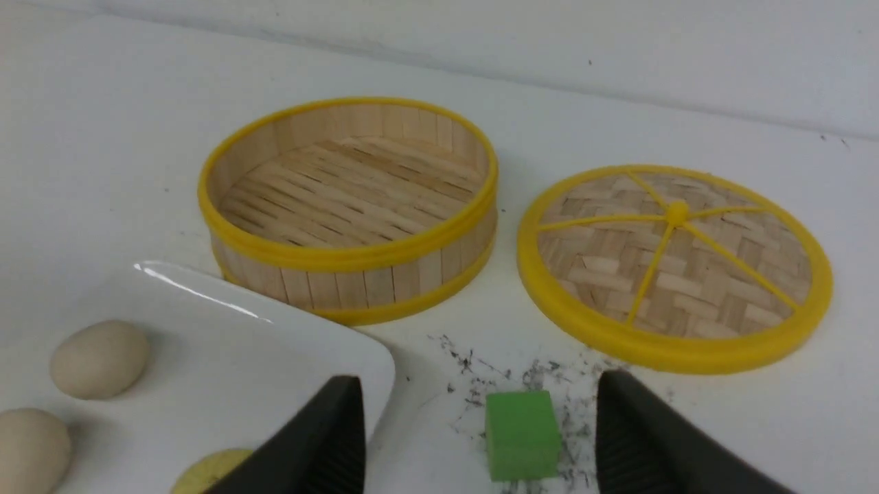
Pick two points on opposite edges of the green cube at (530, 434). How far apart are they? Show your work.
Real size ≈ 3.9 cm
Edge pixels: (486, 438), (559, 433)
Size in the image = √((559 − 486)² + (438 − 433)²) = 73 px
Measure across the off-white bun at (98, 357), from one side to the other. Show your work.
Real size ≈ 4.4 cm
Edge pixels: (84, 329), (116, 394)
Size in the image = √((116 − 84)² + (394 − 329)²) = 72 px
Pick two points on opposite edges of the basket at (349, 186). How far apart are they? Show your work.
Real size ≈ 21.0 cm
Edge pixels: (202, 211), (496, 211)
Size in the image = 496 − 202 = 294 px
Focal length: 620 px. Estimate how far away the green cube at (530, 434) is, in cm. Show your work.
Distance from the camera = focal length × real size ÷ size in the image = 620 × 3.9 ÷ 73 = 33.1 cm
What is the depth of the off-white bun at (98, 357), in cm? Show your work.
Distance from the camera = focal length × real size ÷ size in the image = 620 × 4.4 ÷ 72 = 37.9 cm
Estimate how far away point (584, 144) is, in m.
0.64
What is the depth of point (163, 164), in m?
0.61
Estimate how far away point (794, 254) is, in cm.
45.9
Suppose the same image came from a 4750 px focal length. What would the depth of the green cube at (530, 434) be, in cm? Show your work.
Distance from the camera = focal length × real size ÷ size in the image = 4750 × 3.9 ÷ 73 = 253.8 cm
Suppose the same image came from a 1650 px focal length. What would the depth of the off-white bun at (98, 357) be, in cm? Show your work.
Distance from the camera = focal length × real size ÷ size in the image = 1650 × 4.4 ÷ 72 = 100.8 cm
